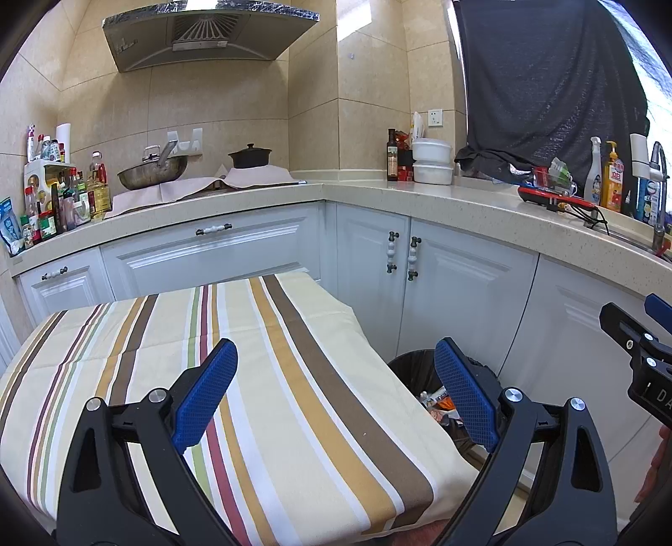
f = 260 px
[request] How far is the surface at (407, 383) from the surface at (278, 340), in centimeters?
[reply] 39.0
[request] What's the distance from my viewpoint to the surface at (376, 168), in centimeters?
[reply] 110.4
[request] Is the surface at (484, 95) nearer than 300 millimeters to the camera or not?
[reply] Nope
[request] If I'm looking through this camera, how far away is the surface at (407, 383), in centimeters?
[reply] 59.0
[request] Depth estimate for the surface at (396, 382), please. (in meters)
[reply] 0.282
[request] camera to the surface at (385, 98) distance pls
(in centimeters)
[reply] 100.5
